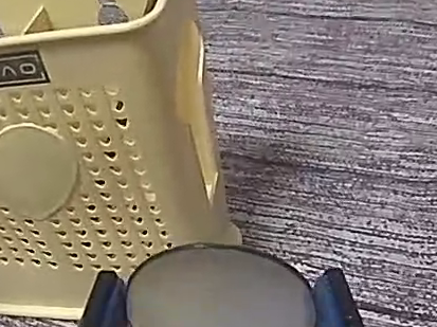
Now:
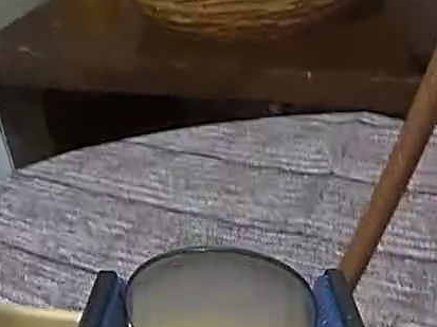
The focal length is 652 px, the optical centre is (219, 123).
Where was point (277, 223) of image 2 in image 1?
[216, 4]
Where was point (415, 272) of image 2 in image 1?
[333, 26]
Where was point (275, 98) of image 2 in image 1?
out of view
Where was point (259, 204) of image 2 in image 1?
out of view
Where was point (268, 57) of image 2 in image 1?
out of view
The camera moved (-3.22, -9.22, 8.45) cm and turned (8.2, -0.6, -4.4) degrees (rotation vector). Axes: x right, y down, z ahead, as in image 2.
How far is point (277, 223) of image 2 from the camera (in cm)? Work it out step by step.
Match in image 1: (216, 4)
Lens distortion: small
Corrected for the turn = (216, 4) rotated by (-8.2, 0.6, 4.4) degrees = (228, 99)
Shift in y = 99 - 223 = -124 px
Pixels from centre = 99 - 123 = -24 px
Depth = (focal length × move down - pixels from centre × move ahead) / shift = (652 × (-9.22) - (-24) × 8.45) / (-124) = (-6011.44 - (-202.8)) / (-124) = -5808.64 / (-124) = 46.8 cm
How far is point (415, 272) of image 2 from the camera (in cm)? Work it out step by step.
Match in image 1: (333, 26)
Lens distortion: too large to triangulate
Depth by eye ≈ 39.5 cm
